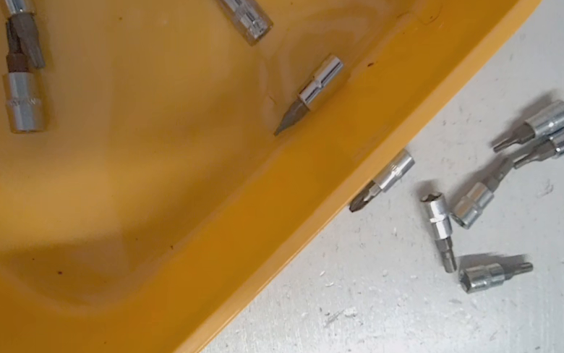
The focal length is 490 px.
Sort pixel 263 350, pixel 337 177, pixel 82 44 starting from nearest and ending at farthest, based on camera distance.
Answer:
pixel 337 177 → pixel 82 44 → pixel 263 350

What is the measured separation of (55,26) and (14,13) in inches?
0.56

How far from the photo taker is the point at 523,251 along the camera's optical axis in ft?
0.757

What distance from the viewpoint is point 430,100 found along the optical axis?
0.469 feet

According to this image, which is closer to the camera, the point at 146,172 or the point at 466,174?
the point at 146,172

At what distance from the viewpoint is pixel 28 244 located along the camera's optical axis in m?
0.189

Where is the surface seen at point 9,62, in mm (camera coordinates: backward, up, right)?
(-175, 39, -100)

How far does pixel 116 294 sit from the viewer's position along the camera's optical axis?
0.641ft

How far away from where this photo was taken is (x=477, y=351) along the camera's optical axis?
23.3cm

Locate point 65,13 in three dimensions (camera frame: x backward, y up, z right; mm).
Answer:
(-183, 58, -83)

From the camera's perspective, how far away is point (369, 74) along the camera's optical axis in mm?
192

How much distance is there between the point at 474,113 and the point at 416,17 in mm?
50

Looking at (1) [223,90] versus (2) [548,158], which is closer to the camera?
(1) [223,90]

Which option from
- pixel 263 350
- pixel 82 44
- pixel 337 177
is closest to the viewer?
pixel 337 177

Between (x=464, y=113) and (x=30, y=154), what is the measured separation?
18.3cm

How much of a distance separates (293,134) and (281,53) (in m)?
0.031

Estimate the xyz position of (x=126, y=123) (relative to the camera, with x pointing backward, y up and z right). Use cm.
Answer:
(-19.2, 2.0, -6.2)

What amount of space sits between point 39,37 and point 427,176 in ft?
0.553

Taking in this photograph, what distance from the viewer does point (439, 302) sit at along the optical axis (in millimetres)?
226

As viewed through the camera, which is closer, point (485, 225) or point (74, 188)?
point (74, 188)

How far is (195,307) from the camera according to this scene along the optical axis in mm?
149

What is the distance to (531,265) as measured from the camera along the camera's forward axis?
227mm

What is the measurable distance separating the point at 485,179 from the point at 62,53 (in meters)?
0.184
